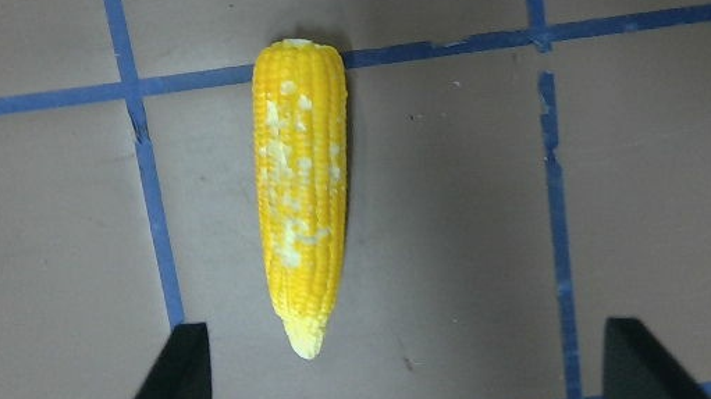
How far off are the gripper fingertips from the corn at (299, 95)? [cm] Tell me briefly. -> Around 18.2 cm, I'd say.
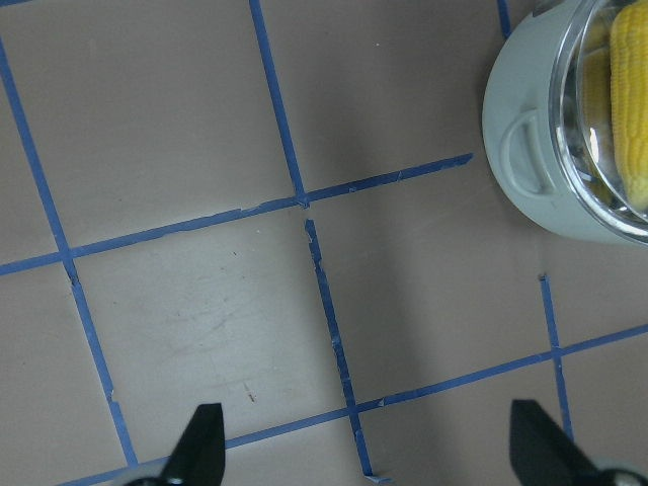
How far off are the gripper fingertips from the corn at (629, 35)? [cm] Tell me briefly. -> Around 42.3 cm, I'd say.
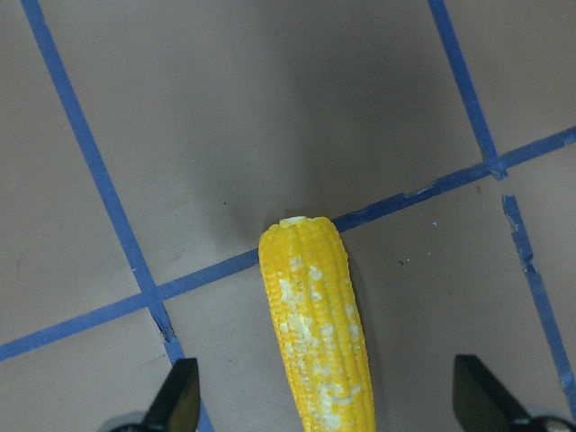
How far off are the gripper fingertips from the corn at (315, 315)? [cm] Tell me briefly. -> Around 6.5 cm, I'd say.
